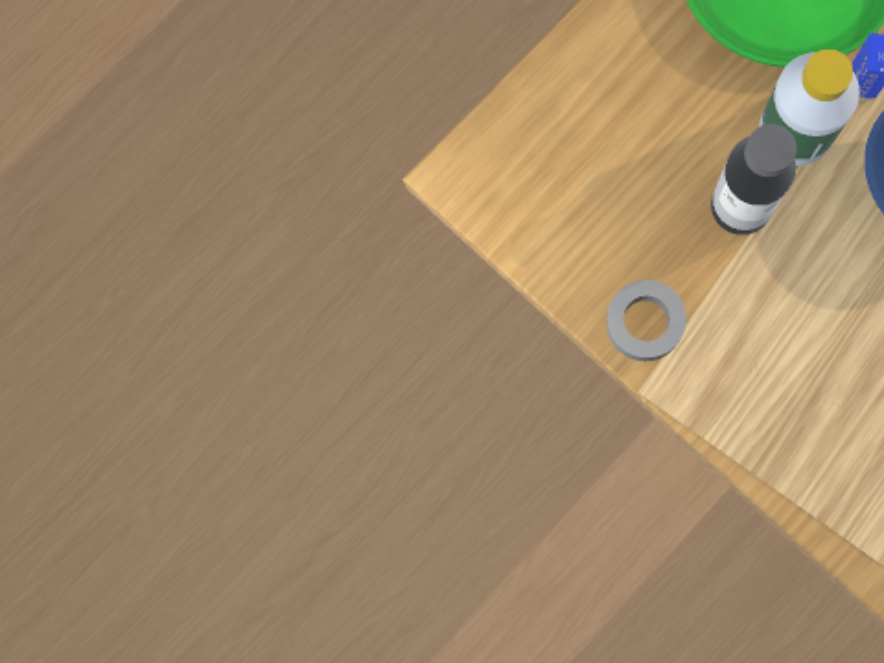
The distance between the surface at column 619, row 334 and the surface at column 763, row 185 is 14.8 cm.
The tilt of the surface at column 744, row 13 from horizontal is 0°.
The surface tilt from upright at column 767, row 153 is 90°.
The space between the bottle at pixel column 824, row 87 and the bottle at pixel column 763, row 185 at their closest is 2.0 cm.
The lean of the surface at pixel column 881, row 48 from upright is 90°.
